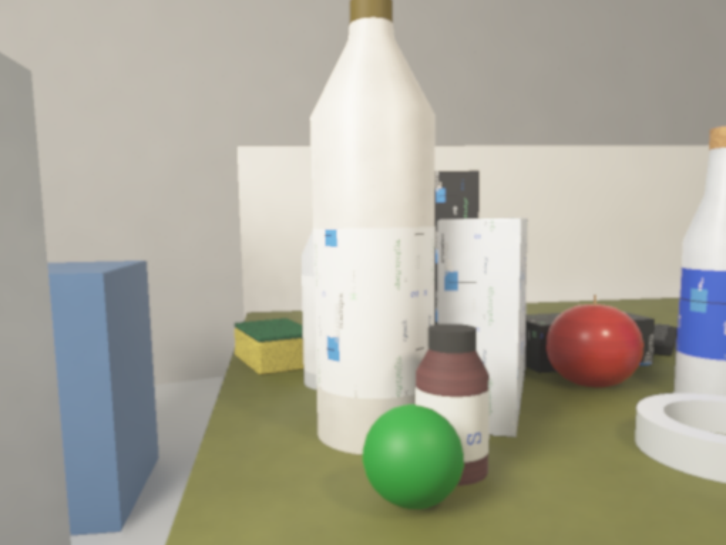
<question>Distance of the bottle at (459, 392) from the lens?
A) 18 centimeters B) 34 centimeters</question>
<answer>B)</answer>
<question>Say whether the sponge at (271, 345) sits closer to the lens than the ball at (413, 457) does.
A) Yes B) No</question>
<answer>B)</answer>
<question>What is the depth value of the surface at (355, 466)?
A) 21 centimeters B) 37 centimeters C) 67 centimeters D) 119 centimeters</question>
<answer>B)</answer>
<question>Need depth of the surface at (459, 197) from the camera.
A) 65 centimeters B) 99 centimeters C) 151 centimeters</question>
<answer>A)</answer>
